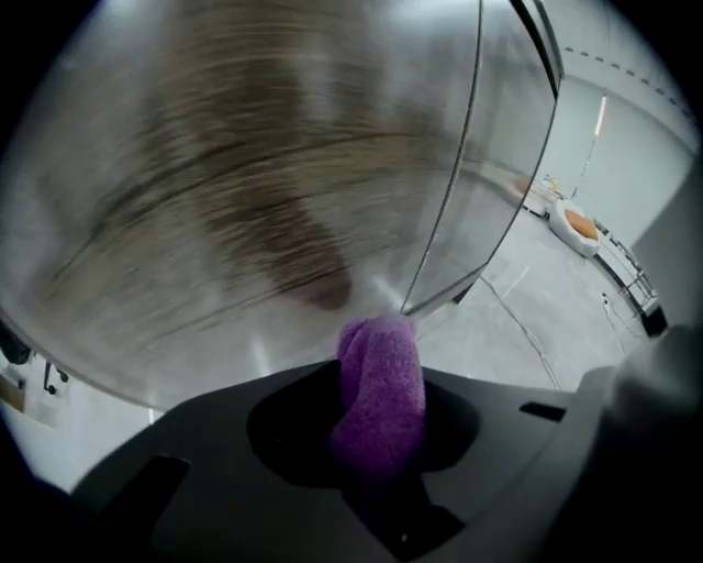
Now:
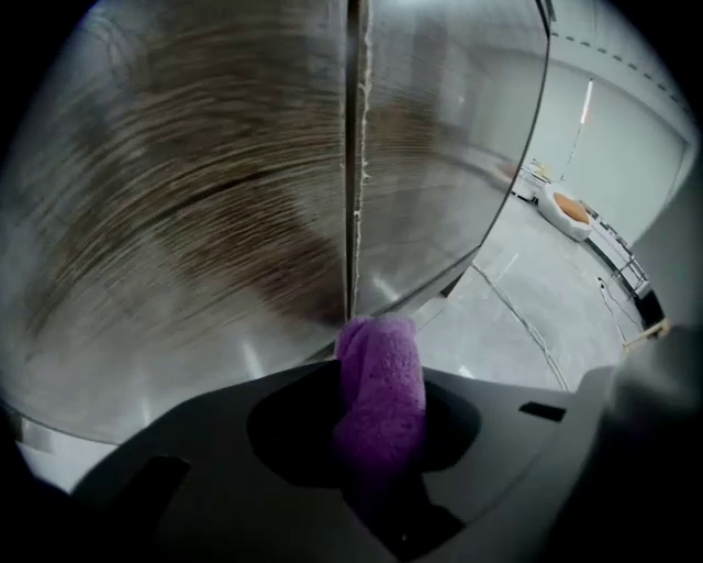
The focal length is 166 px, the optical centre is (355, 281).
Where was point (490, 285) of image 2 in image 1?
[496, 295]
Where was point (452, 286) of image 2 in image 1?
[463, 294]
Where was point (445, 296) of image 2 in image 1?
[457, 302]
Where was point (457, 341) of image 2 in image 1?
[466, 340]
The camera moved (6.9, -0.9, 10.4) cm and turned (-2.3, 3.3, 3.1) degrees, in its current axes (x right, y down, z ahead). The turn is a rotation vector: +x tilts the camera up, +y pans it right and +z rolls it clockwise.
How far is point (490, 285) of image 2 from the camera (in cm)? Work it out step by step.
In image 1: (496, 295)
Lens distortion: too large to triangulate
Depth: about 54.0 cm
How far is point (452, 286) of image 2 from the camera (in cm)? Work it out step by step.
In image 1: (463, 294)
Lens distortion: too large to triangulate
Depth: about 45.5 cm
